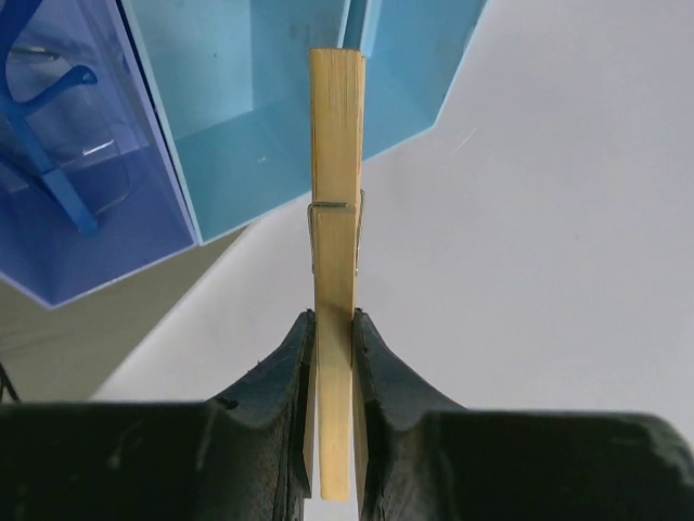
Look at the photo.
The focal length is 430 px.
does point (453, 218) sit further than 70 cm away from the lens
No.
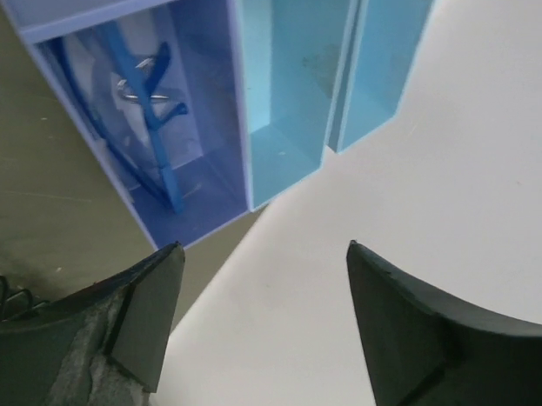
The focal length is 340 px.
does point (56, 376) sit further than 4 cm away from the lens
Yes.
